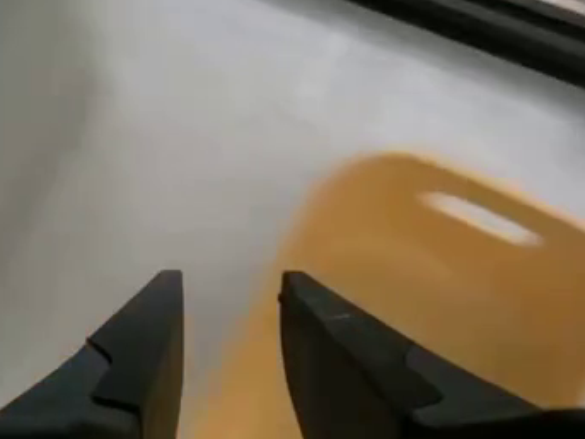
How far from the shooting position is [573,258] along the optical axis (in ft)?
0.588

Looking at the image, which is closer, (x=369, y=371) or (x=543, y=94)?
(x=369, y=371)

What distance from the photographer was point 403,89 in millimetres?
250

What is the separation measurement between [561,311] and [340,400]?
133 millimetres

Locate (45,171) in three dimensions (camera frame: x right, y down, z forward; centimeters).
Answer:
(-10.7, -2.1, 22.5)

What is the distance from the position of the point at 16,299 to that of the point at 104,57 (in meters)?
0.115

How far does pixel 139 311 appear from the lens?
3.25 inches

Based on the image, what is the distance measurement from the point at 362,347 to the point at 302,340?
1.8 centimetres

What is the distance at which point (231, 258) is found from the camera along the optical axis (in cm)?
22.4

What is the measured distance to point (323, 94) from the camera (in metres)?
0.246

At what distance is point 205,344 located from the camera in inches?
8.46

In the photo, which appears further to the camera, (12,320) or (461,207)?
(12,320)

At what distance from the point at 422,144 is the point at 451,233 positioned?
0.184 feet

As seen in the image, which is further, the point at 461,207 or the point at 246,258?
the point at 246,258

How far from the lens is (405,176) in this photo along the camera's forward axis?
0.179m

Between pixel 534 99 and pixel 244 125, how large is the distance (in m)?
0.122

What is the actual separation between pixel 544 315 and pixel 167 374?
155 mm

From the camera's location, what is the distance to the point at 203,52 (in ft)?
0.808

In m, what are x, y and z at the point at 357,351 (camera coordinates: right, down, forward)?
(0.008, 0.017, 0.076)

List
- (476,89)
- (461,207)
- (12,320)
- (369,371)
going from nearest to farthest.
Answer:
(369,371) < (461,207) < (12,320) < (476,89)

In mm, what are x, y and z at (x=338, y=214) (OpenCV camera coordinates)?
(15, -2, 193)

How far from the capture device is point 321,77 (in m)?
0.248

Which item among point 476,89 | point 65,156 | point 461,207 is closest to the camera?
point 461,207
